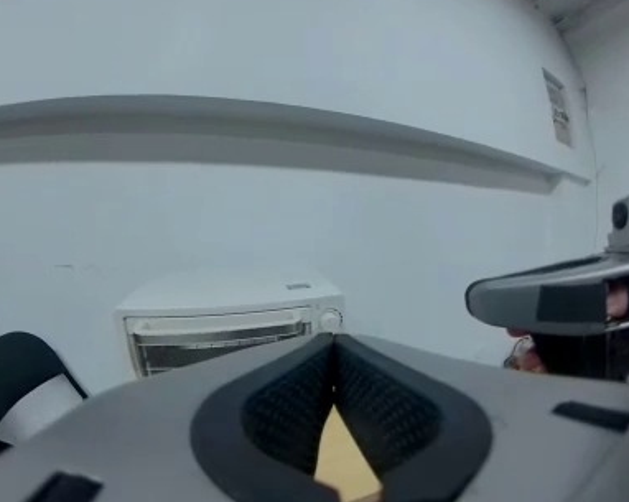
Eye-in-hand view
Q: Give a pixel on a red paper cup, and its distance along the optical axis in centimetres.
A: I'd need a view that shows the red paper cup, and this one doesn't.
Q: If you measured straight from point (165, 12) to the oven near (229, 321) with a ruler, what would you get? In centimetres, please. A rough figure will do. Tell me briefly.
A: Point (165, 12) and the oven near (229, 321) sit about 89 cm from each other.
